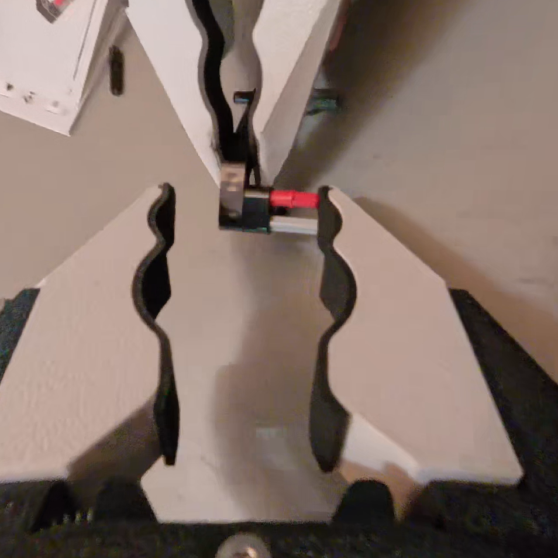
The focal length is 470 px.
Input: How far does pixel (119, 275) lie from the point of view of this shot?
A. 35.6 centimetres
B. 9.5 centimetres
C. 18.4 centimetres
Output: B
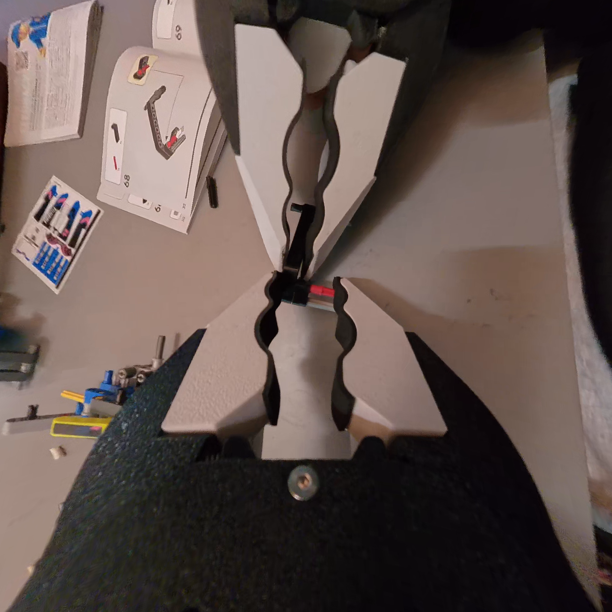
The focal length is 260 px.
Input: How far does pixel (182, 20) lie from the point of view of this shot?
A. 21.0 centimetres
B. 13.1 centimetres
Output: A
